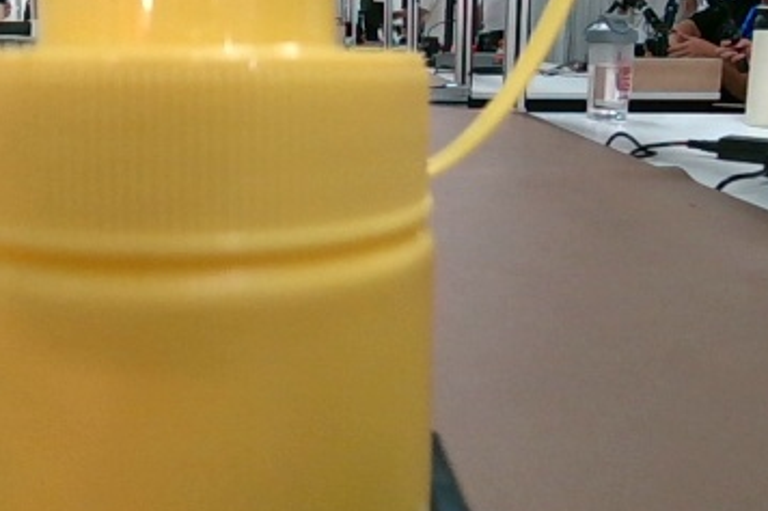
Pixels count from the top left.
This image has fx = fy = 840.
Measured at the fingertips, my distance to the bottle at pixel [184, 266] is 0.10 meters.
